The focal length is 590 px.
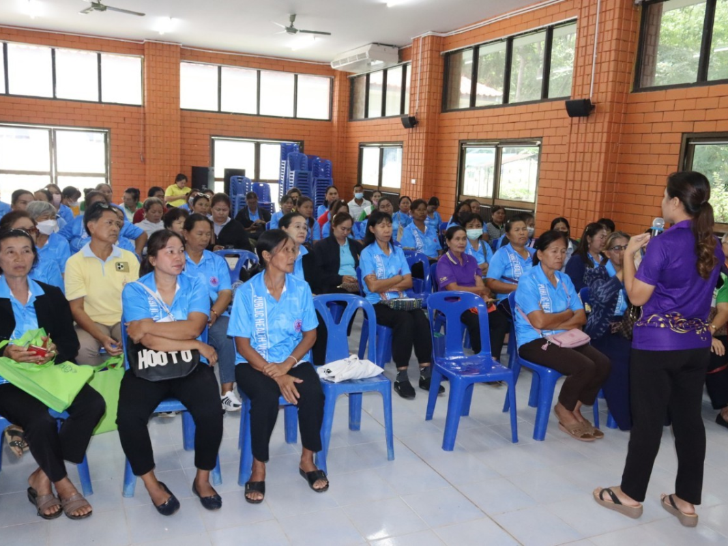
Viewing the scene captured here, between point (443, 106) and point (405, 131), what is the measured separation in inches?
36.8

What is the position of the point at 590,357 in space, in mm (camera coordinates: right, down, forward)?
(1279, 476, 3289)

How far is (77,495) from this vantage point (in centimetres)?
238

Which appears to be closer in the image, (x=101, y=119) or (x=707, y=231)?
(x=707, y=231)

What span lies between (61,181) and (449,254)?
971 cm

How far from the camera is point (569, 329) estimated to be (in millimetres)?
3387

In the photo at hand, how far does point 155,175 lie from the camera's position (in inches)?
458

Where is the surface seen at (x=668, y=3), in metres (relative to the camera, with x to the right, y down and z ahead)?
(3.33, -2.94, 6.34)

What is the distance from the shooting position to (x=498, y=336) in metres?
4.04

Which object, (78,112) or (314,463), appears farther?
(78,112)

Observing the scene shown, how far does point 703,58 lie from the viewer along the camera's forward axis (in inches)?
238

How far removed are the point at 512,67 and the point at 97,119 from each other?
7750 mm

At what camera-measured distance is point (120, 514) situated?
7.82 feet

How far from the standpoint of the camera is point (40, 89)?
10.9m

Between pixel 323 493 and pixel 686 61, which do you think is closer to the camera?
pixel 323 493

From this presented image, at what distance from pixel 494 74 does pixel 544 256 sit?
626 centimetres

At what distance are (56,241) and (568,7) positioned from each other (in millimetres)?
6472

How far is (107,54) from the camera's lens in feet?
37.0

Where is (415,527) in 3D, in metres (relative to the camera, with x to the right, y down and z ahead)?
(0.21, 1.03, 2.37)

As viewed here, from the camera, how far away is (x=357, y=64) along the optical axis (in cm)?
1104

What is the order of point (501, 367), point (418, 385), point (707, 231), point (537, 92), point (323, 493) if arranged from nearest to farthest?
point (707, 231) → point (323, 493) → point (501, 367) → point (418, 385) → point (537, 92)

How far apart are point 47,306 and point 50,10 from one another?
867cm

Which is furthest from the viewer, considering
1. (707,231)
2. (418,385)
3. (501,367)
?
(418,385)
